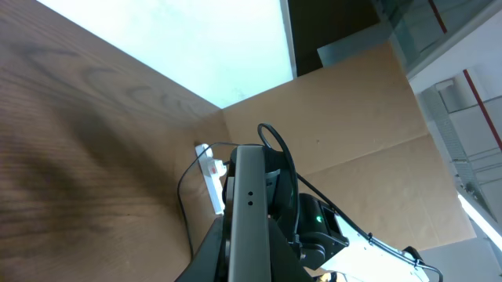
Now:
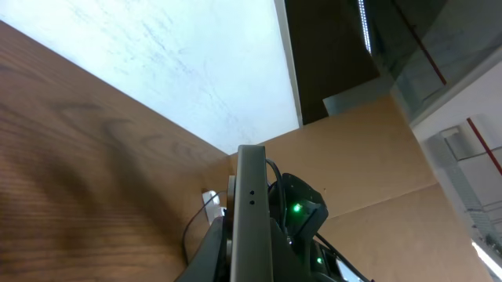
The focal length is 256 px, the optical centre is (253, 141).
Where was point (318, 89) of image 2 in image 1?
[313, 38]
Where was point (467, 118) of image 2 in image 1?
[464, 70]
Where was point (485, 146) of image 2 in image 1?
[477, 99]
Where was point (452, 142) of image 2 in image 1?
[446, 95]
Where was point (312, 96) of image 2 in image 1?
[307, 46]
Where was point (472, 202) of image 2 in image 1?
[458, 153]
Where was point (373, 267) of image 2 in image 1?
[362, 213]
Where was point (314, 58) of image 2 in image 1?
[310, 0]
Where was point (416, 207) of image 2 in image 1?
[406, 157]
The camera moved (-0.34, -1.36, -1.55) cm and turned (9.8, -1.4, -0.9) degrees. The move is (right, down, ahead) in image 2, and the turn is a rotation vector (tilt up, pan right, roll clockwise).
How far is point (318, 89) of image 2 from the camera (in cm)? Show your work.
Match in image 1: (313, 38)
Lens distortion: small
Corrected for the turn = (313, 38) rotated by (-9.8, 1.4, 0.9) degrees = (318, 87)
Disparity in y = 87 - 89 = -2 px, too small to triangulate
Estimated depth: about 101.7 cm
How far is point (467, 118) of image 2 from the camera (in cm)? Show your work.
Match in image 1: (464, 70)
Lens distortion: small
Corrected for the turn = (464, 70) rotated by (-9.8, 1.4, 0.9) degrees = (469, 118)
Disparity in x = 469 - 467 = 2 px, too small to triangulate
Estimated depth: about 256.5 cm
